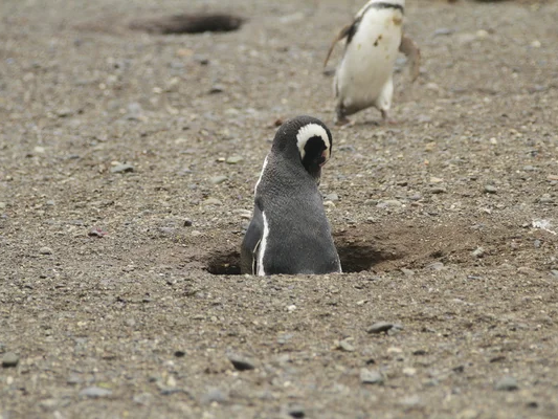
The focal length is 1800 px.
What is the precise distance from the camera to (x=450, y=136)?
11.1m

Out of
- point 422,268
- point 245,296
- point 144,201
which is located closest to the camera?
point 245,296

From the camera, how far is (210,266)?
8.14m

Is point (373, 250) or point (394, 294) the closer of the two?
point (394, 294)

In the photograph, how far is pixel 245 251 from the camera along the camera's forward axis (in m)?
7.42

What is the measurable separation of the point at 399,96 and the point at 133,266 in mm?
6175

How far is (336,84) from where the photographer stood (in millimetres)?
12201

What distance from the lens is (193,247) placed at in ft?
27.1

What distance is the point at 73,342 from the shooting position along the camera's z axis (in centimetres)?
599

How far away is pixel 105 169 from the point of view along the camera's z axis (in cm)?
1080

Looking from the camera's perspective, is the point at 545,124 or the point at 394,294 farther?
the point at 545,124

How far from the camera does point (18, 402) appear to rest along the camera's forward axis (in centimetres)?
515

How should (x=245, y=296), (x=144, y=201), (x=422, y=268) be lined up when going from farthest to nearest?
(x=144, y=201), (x=422, y=268), (x=245, y=296)

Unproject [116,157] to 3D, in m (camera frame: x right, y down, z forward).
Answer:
(-1.01, -0.32, 11.20)

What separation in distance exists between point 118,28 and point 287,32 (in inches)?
73.3

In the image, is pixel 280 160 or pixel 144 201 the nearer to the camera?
pixel 280 160

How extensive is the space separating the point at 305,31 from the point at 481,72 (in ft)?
11.0

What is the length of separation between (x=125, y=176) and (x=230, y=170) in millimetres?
623

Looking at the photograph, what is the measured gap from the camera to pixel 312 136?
24.3ft

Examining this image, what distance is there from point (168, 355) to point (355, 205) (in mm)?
3469

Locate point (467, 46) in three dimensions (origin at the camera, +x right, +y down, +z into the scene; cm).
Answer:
(159, -137, 1516)

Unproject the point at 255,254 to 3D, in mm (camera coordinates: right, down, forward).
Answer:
(-94, 182, 7345)

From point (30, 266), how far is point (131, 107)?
5960 millimetres
